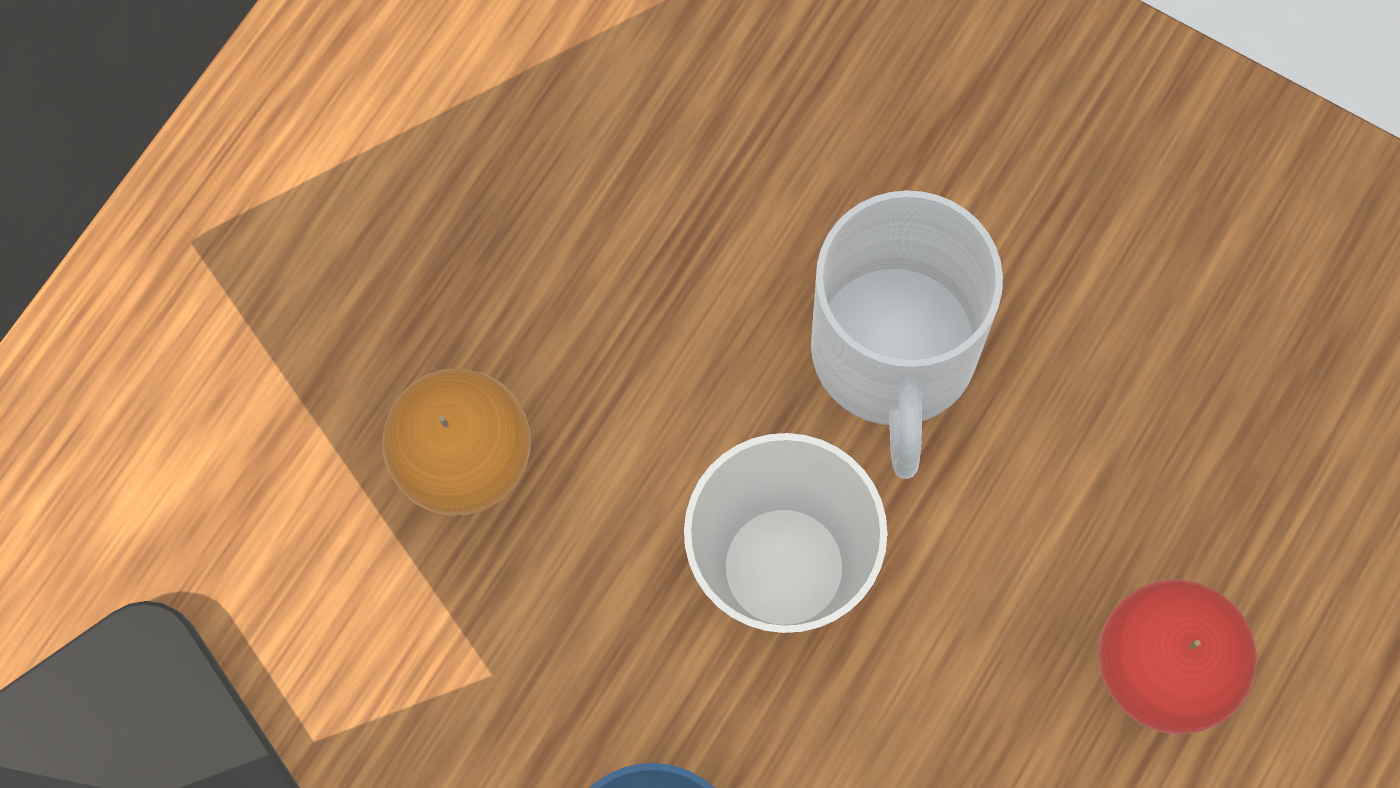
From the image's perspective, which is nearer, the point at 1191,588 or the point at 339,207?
the point at 1191,588

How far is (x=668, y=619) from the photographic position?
86.5cm

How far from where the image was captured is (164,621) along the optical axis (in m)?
0.86

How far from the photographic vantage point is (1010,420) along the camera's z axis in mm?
884

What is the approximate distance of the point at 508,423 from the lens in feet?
2.75

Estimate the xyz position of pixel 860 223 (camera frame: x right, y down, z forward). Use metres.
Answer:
(0.070, -0.075, 0.829)

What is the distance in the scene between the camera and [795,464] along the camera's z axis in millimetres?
822

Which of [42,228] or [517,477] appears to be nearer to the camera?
[517,477]

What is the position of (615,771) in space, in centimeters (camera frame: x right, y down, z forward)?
(-3.7, 16.3, 81.9)

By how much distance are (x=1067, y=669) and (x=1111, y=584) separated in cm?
4.4

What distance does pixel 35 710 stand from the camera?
85.3 cm

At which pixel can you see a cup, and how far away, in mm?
[785, 532], 870 mm

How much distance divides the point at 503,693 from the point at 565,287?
0.20 metres

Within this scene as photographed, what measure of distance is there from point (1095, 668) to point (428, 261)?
36.7cm

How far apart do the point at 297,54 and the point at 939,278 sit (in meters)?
0.34

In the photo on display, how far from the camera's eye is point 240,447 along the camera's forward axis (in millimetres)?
894

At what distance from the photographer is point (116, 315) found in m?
0.91
